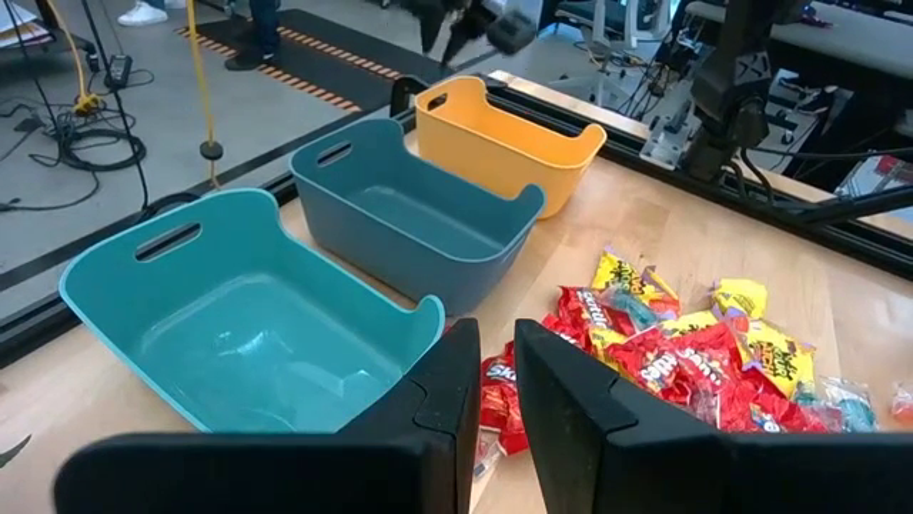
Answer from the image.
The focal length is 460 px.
Q1. After spinning the image half a turn, is the yellow packet near (781, 357) on the left-hand side?
A1. yes

Q2. Bucketing x into two bins where bin 0 is the right half, which does the yellow packet near (781, 357) fall in, column 1 or column 0?
A2. column 0

